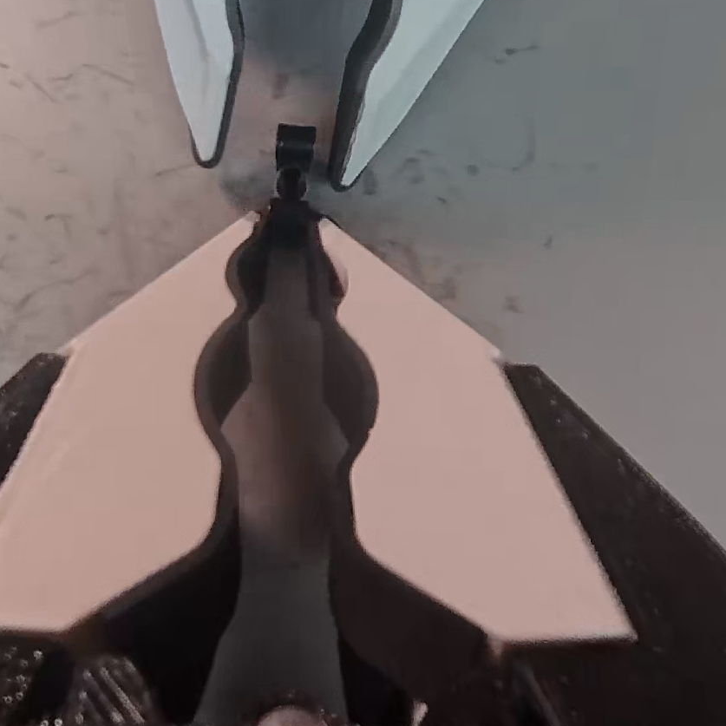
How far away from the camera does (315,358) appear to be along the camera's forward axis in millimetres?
150

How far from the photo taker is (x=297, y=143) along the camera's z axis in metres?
0.138

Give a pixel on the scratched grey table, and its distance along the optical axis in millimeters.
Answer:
(720,97), 171 millimeters

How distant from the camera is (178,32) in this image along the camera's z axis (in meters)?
0.121

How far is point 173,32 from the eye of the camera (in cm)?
12.2

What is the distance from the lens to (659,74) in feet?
0.555
